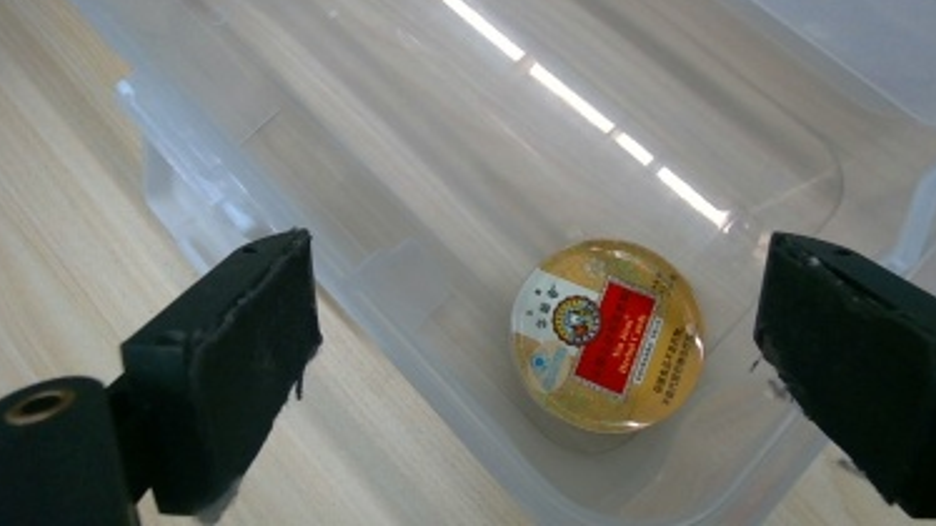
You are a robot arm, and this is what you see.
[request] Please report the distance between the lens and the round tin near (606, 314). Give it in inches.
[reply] It's roughly 7.7 inches from the lens.
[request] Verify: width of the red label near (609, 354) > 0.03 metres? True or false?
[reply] false
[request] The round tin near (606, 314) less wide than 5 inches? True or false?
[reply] true
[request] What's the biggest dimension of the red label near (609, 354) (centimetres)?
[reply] I make the red label near (609, 354) about 3.4 centimetres.
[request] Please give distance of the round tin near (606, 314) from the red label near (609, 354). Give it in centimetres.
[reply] Looks like 1.4 centimetres.
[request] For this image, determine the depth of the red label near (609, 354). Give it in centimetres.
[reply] I'd say 19.0 centimetres.
